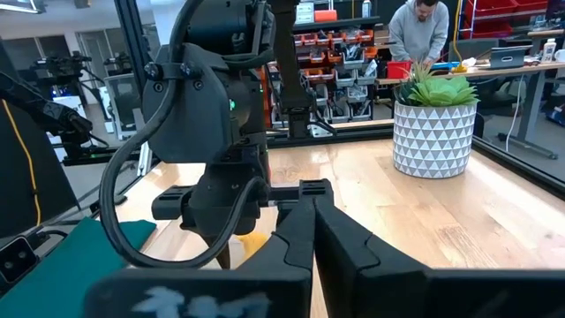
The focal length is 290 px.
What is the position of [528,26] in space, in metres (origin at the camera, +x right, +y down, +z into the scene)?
(3.025, -1.660, 3.509)

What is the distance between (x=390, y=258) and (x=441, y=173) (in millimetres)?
494

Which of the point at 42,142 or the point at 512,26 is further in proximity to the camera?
the point at 512,26

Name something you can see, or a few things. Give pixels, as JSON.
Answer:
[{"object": "person", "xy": [424, 32]}]

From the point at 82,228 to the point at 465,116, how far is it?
61.5cm

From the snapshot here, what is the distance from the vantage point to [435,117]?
1.499 feet

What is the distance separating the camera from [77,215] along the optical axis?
7.933 feet

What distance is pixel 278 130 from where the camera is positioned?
0.772m

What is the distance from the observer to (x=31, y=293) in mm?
316

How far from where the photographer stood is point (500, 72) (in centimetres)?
212.5

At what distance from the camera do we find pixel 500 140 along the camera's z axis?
2.800m

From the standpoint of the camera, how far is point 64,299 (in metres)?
0.303

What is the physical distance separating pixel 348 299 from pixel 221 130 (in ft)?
0.434

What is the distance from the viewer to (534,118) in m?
2.589

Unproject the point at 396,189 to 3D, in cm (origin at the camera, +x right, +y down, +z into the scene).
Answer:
(18.9, 4.9, 47.7)

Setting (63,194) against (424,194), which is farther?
(63,194)

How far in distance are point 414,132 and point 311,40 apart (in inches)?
74.33

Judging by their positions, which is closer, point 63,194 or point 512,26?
point 63,194
